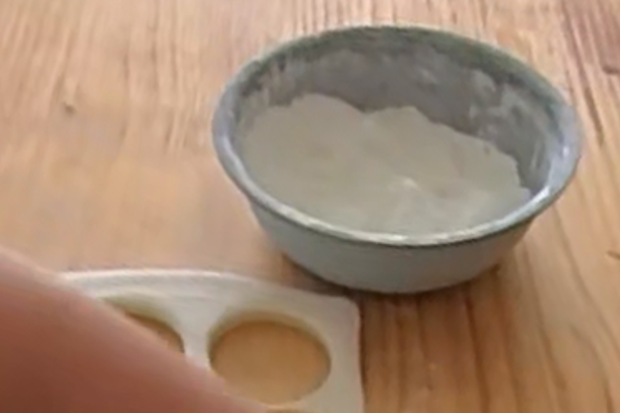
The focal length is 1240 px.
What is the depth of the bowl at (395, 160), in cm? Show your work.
Endpoints: (213, 146), (582, 146)
Physical size ≈ 23.6 cm
Apparent size = 582 − 213 = 369 px
Depth = focal length × physical size / apparent size = 1240 × 23.6 / 369 = 79.3 cm
